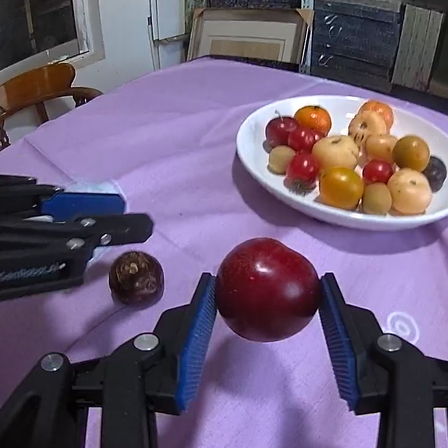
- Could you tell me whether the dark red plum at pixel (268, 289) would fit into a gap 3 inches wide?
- yes
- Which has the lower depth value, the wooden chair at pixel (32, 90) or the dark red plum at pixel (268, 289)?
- the dark red plum
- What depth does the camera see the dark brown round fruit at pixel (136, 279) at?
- 8 inches
